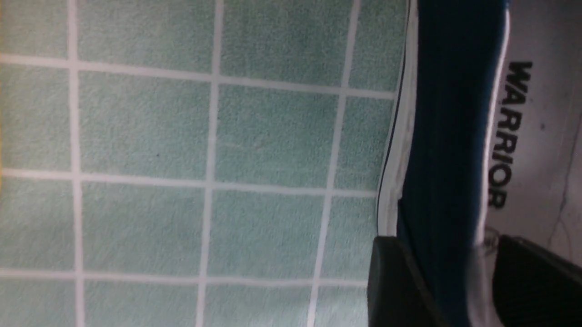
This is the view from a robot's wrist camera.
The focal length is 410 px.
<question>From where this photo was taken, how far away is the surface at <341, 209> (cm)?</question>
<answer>16.8</answer>
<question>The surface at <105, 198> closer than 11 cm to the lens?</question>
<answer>no</answer>
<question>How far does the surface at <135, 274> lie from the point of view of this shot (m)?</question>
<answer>0.165</answer>
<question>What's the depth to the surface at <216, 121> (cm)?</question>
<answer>15.2</answer>
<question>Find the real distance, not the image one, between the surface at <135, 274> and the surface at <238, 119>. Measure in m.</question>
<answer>0.076</answer>
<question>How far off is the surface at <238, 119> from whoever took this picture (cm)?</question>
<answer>15.3</answer>
